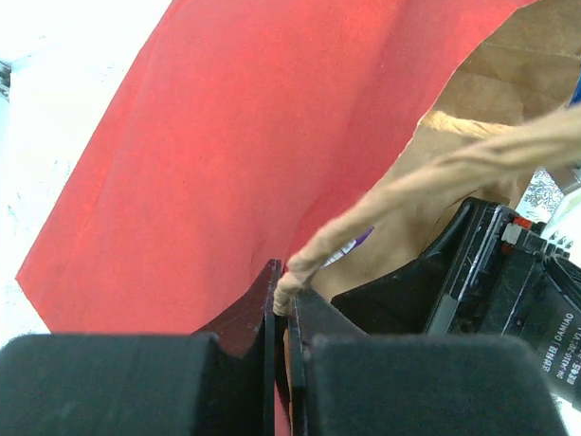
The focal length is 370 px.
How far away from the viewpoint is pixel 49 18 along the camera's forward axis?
1.490 ft

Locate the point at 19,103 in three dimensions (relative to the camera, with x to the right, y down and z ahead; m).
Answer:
(-0.351, -0.148, 0.474)

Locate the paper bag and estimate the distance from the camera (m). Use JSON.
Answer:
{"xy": [223, 132], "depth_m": 0.204}

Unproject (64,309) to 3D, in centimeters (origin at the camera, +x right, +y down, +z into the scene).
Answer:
(-14.3, 5.8, 23.0)

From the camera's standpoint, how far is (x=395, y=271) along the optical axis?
212 mm

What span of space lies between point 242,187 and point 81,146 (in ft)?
1.061

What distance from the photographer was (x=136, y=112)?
0.227m

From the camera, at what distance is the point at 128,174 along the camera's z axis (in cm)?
22.3

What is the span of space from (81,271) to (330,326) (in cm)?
20.3

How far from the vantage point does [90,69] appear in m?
0.448

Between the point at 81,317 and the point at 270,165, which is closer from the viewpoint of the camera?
the point at 270,165

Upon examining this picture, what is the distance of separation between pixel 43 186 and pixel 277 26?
1.230 ft

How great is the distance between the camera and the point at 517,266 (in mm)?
171

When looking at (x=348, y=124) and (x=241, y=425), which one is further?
(x=348, y=124)

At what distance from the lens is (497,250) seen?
17.6 centimetres

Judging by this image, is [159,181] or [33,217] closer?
[159,181]

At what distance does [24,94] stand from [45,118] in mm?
59

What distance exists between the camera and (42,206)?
16.76 inches
